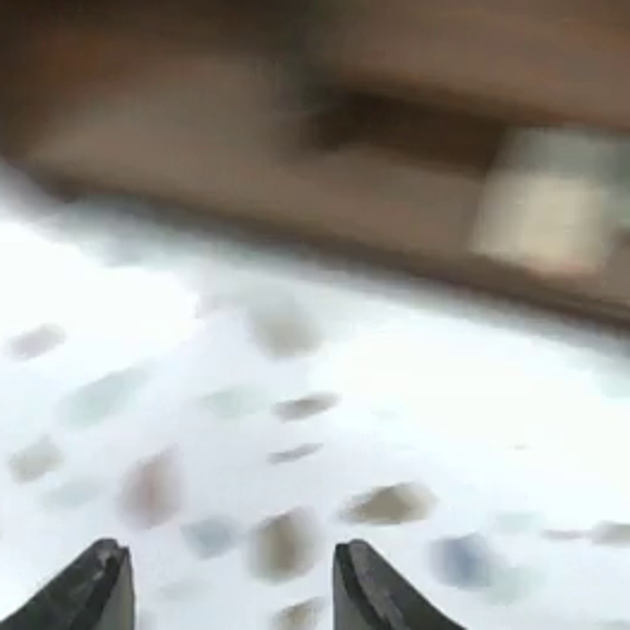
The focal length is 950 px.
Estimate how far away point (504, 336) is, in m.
0.257
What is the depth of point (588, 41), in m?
0.169
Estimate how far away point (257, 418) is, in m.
0.266
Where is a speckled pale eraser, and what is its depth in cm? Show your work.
Pixel: (549, 207)
Edges: (488, 181), (619, 217)
Apparent span = sqrt((619 - 488)**2 + (217 - 181)**2) = 136 px
Physical span ~ 3.0 cm
Depth = focal length * physical span / apparent span = 950 * 3.0 / 136 = 21.0 cm
